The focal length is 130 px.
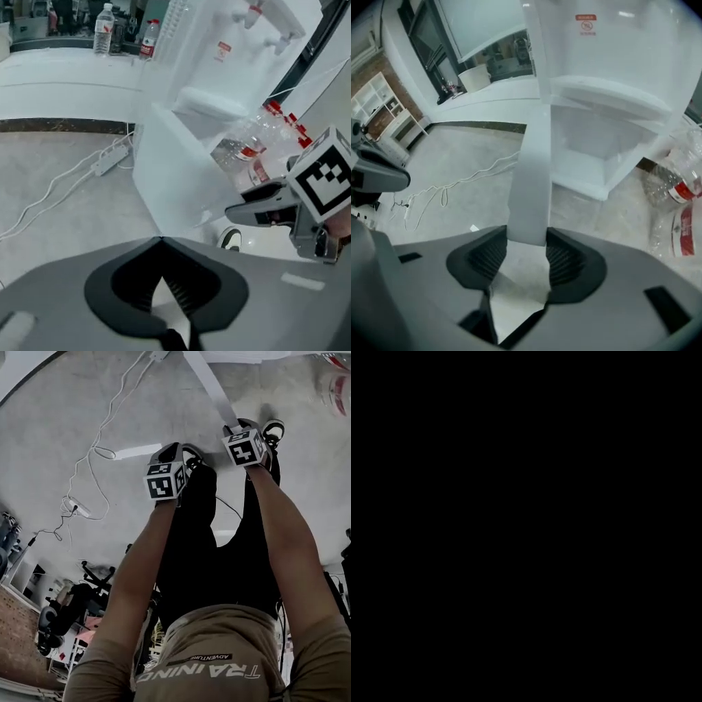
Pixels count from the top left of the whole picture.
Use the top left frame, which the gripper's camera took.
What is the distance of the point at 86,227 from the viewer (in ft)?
1.38

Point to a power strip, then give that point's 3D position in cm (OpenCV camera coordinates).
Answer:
(109, 158), at (-30.2, -8.0, 57.4)

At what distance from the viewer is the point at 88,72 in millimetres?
402

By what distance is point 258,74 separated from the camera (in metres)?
0.28

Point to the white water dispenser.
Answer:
[243,9]

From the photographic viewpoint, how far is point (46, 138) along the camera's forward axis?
1.670 feet

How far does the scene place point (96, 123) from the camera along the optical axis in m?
0.62

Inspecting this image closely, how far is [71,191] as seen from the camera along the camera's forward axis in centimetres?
45.5

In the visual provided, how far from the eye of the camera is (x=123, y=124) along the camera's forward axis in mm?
670

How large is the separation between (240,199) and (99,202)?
497 mm

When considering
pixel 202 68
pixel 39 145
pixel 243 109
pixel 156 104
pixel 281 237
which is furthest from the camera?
pixel 281 237

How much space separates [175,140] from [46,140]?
703 mm

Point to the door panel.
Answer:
(166, 164)

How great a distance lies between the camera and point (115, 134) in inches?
27.68

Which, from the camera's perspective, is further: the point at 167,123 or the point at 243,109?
the point at 243,109

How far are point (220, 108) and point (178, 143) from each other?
0.14 metres

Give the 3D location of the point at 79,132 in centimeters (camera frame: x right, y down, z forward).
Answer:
(-52.4, -23.4, 61.2)

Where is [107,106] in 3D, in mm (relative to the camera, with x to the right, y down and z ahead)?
(-321, -337, 557)

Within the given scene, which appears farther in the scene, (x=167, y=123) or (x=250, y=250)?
(x=250, y=250)

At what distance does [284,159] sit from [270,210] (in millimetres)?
598
